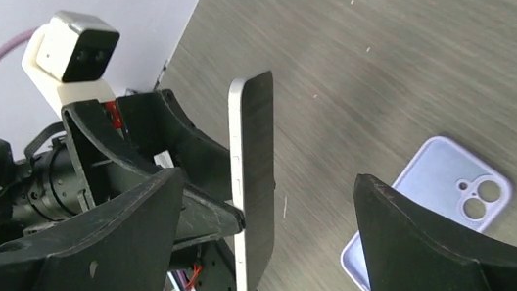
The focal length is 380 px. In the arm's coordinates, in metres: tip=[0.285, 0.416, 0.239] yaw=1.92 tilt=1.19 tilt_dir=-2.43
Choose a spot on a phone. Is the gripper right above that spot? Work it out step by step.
Phone: pixel (254, 185)
Going straight down, the gripper lands at: (447, 194)
Gap right in the picture ≈ -0.063 m
Gap up in the picture ≈ 0.003 m
Picture right, in the arm's axes = (cos(yaw), sin(yaw)) = (cos(1.92), sin(1.92)) = (-0.342, 0.940)
Picture up, in the arm's axes = (-sin(yaw), cos(yaw)) = (-0.940, -0.342)
Move = gap right · picture right + gap up · picture up = -0.063 · (-0.342, 0.940) + 0.003 · (-0.940, -0.342) = (0.019, -0.060) m
Goal = tip + move = (0.285, 0.416) + (0.019, -0.060) = (0.304, 0.356) m
Length of the move = √(0.019² + (-0.060)²) = 0.063 m
Lined up (within 0.02 m)? 0.063 ≥ 0.02, so no
